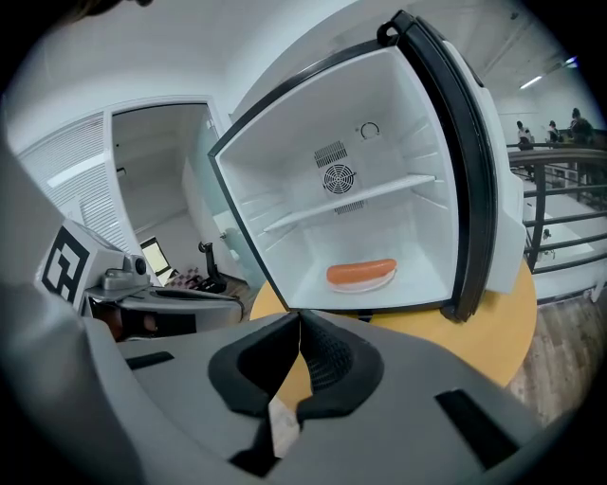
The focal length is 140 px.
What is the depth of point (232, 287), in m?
2.566
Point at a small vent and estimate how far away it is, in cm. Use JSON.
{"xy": [334, 152], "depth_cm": 35.7}
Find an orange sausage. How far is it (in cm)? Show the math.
Pixel: (358, 272)
Endpoints: (326, 276), (396, 267)
Size in pixels = sqrt((396 - 326)^2 + (276 - 267)^2) = 71 px
True size: about 17.4 cm
Distance = focal length * true size / size in pixels = 140 * 17.4 / 71 = 34.3 cm
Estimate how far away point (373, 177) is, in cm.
34.4
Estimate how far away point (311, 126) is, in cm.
29.6
